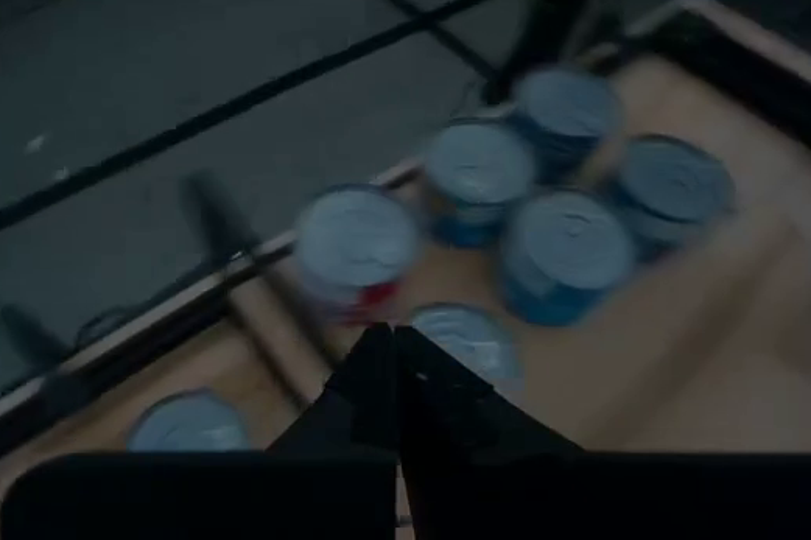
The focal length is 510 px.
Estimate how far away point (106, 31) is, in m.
1.874
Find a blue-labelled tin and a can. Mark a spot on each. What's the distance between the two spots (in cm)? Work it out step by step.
Blue-labelled tin: at (565, 252), depth ≈ 34.5 cm
Can: at (480, 168), depth ≈ 38.2 cm
Gap across the image ≈ 8.1 cm
Depth gap = 38.2 - 34.5 = 3.7 cm
Distance = √(gap across the image² + depth gap²) = √(8.1² + 3.7²) = 8.9 cm
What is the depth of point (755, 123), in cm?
57.0
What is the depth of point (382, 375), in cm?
7.9
